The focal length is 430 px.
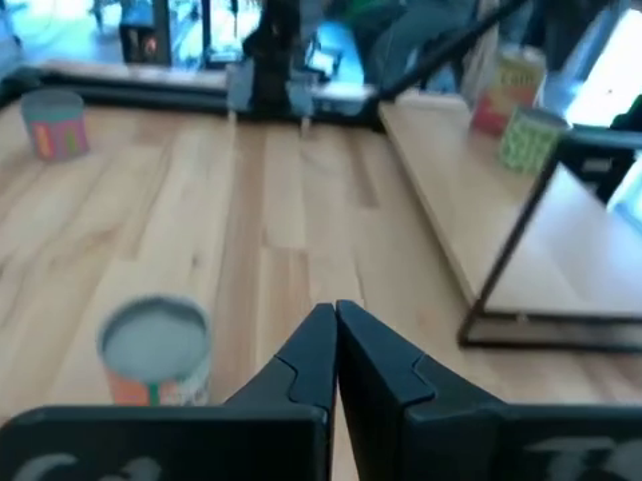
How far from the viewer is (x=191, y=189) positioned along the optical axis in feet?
1.554

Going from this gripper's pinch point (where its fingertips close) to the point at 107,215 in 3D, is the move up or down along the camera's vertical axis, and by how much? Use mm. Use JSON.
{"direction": "up", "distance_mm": 45}

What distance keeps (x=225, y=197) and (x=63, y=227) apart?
0.163 meters

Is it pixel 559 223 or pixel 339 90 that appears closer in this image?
pixel 559 223

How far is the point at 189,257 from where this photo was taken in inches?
15.28

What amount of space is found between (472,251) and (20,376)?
0.355 meters

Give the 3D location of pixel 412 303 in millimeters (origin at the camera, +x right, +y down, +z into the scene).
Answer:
(79, 55, 383)

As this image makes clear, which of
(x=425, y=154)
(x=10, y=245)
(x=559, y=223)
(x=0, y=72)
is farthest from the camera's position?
(x=0, y=72)

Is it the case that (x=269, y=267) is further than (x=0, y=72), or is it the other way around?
(x=0, y=72)

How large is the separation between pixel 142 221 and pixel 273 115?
11.52 inches

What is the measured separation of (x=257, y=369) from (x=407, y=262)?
7.52 inches

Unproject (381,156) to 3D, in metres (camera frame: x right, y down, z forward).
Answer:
(0.082, -0.115, 0.603)

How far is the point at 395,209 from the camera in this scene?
0.501 m

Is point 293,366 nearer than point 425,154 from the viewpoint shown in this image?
Yes

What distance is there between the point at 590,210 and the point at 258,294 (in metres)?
0.360

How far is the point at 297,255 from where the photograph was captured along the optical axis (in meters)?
0.411

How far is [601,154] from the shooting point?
0.255 m

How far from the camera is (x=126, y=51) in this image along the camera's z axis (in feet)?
7.914

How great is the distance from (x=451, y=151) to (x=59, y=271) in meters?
0.444

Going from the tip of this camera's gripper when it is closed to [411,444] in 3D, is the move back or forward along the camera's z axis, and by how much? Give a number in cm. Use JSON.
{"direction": "back", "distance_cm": 5.3}

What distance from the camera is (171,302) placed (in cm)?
27.1

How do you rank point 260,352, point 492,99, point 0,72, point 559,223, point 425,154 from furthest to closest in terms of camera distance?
1. point 0,72
2. point 492,99
3. point 425,154
4. point 559,223
5. point 260,352

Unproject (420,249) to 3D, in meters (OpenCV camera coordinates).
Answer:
(0.101, 0.009, 0.449)

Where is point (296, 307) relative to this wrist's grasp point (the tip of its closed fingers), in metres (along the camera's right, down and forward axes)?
(-0.024, 0.036, 0.249)

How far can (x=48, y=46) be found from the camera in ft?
9.896

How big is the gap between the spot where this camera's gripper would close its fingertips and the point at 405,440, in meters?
0.052

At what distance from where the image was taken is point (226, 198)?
469mm
